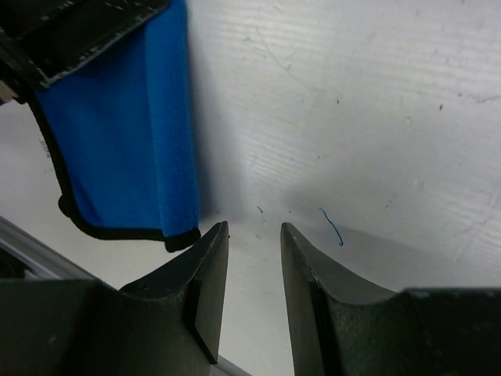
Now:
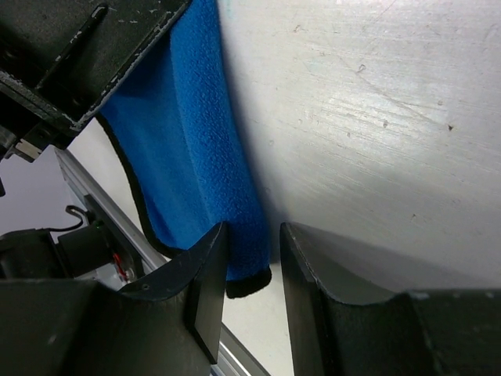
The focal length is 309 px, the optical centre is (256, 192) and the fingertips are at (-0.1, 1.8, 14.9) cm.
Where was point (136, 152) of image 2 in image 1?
[66, 131]
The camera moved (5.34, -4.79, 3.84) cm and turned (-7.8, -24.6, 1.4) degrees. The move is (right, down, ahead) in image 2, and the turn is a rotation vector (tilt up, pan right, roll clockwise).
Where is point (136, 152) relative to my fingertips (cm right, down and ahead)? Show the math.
Same point in image 1: (66, 131)
Lens distortion: small
Corrected for the turn = (66, 131) rotated by (7.8, 24.6, -1.4) degrees = (213, 100)
Parallax in x = 213 - 136 = 77 px
Pixels from centre = 213 - 256 = -43 px
Depth = (focal length * move right - pixels from centre * move ahead) / parallax = (309 * 5.34 - (-43) * 3.84) / 77 = (1650.06 - (-165.12)) / 77 = 1815.18 / 77 = 23.6 cm
Right of the camera = (x - centre x) * depth / focal length = (136 - 256) * 23.6 / 309 = -9.2 cm
Down from the camera = (y - centre y) * depth / focal length = (152 - 192) * 23.6 / 309 = -3.1 cm
From the fingertips = (right, down, depth) - fingertips = (-9.2, -3.1, 23.6) - (-0.1, 1.8, 14.9) = (-9.1, -4.9, 8.7) cm
Between the fingers? no
